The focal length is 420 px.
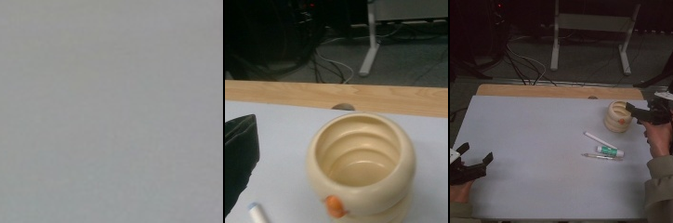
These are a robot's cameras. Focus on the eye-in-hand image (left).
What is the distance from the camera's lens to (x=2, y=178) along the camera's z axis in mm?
224

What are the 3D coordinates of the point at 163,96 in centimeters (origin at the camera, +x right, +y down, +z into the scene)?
(3.7, -1.2, 33.2)

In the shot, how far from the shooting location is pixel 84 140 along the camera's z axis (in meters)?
0.267

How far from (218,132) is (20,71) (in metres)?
0.147

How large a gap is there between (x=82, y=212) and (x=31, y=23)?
206 millimetres

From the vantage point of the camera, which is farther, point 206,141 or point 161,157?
point 206,141

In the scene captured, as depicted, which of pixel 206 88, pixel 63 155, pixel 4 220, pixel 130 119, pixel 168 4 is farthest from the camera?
pixel 168 4

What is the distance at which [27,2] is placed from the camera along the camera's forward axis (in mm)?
402

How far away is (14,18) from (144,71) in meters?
0.126

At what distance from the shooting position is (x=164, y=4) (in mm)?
482

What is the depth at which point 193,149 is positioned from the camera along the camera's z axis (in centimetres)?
29.1

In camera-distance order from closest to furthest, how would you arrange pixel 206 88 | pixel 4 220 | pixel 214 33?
pixel 4 220, pixel 206 88, pixel 214 33

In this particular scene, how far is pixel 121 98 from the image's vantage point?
0.314 meters

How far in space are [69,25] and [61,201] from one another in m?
0.204

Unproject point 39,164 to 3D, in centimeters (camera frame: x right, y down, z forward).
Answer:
(-4.2, 3.1, 23.9)

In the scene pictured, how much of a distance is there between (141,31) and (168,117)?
0.423ft

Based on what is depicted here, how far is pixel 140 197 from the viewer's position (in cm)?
24.4

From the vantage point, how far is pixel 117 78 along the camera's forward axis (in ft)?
1.097

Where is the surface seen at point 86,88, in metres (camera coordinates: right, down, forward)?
(-0.019, -0.017, 0.312)

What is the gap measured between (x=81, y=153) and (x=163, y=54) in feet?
0.535

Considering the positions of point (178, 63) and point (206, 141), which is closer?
point (206, 141)

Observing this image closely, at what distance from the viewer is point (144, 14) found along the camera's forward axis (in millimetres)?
446
